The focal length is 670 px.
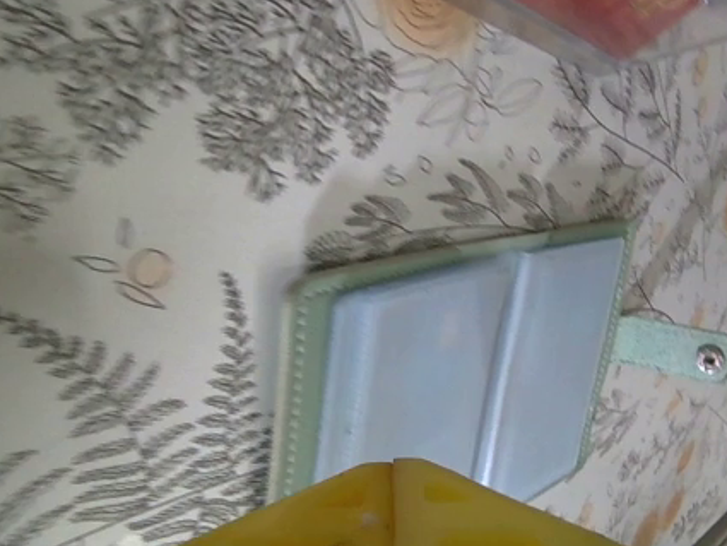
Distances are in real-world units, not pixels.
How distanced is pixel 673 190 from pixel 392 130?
171mm

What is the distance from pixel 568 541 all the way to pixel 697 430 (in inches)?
15.06

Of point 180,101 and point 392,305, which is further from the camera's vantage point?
point 392,305

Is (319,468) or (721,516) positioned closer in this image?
(319,468)

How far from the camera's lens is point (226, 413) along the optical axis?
142 millimetres

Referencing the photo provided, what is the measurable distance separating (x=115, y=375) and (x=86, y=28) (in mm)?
59

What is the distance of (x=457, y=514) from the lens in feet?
0.246

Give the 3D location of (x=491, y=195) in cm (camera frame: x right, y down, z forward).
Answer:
(3.6, -2.1, 18.4)

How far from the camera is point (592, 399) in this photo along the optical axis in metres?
0.255

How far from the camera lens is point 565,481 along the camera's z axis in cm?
28.1

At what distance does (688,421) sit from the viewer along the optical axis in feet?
1.253

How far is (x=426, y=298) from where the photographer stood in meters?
0.161

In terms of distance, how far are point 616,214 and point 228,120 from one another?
0.168m

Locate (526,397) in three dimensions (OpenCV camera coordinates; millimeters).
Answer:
(53, 40, 215)

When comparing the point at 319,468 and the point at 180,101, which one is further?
the point at 319,468

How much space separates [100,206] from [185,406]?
4.5 cm

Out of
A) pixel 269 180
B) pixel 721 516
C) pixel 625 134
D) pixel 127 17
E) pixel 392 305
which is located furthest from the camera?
pixel 721 516

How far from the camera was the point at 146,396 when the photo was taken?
127mm

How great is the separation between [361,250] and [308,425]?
41 millimetres

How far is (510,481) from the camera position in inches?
8.87

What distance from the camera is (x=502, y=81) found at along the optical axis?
6.80 inches

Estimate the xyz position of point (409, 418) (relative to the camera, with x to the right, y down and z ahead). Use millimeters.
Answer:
(12, 37, 170)

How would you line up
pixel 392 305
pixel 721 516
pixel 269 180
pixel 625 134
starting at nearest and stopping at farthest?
1. pixel 269 180
2. pixel 392 305
3. pixel 625 134
4. pixel 721 516
